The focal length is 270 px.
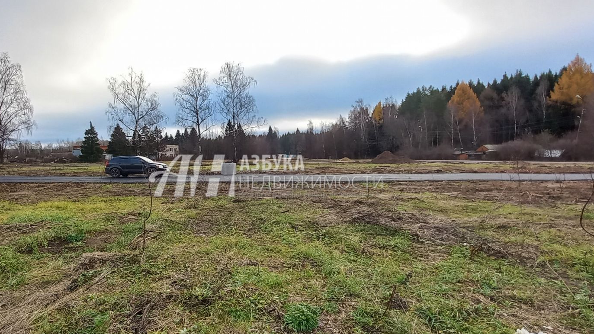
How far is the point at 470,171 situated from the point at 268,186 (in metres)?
15.6

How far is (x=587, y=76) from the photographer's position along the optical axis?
40.2 metres

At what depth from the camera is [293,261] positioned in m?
3.89

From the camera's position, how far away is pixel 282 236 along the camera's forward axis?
500 centimetres

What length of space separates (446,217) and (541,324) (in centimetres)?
411

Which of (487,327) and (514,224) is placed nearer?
(487,327)

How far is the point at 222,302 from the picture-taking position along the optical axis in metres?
2.71

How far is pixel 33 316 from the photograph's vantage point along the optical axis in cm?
223

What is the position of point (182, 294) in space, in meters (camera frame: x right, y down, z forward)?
(-1.29, 1.42, 2.82)

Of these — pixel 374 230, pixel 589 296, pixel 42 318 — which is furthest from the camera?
pixel 374 230

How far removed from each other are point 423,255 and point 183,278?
11.5ft

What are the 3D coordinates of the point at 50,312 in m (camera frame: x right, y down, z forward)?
(-2.42, 1.43, 2.32)

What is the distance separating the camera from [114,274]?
3.20 metres

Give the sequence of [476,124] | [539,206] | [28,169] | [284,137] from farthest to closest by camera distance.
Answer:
[284,137] → [476,124] → [28,169] → [539,206]

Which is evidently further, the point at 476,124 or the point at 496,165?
the point at 476,124

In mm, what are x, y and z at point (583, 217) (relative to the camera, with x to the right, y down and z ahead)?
(6141, 1133, 6691)

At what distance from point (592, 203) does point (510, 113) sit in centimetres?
4909

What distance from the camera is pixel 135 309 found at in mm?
2486

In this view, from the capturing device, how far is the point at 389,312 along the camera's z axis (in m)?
2.68

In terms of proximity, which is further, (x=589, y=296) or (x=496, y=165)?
(x=496, y=165)

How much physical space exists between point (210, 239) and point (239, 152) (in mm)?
26442

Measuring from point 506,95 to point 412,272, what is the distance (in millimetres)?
58411

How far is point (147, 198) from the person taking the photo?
872 centimetres
